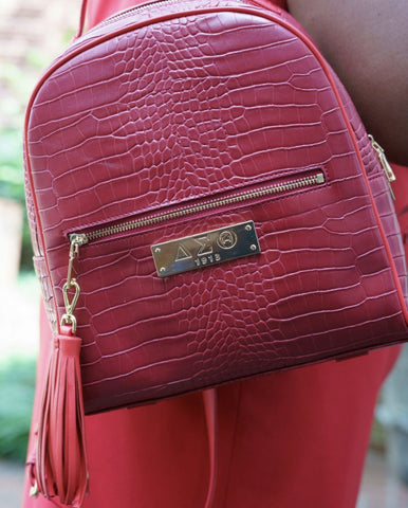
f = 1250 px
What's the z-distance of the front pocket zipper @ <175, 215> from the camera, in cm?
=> 86.7 centimeters
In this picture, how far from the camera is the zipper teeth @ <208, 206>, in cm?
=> 86.7 centimeters
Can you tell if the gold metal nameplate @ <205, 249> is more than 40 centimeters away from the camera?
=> yep
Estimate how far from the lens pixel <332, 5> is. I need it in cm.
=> 86.8 centimeters
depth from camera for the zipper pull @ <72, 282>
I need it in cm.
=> 87.5 centimeters
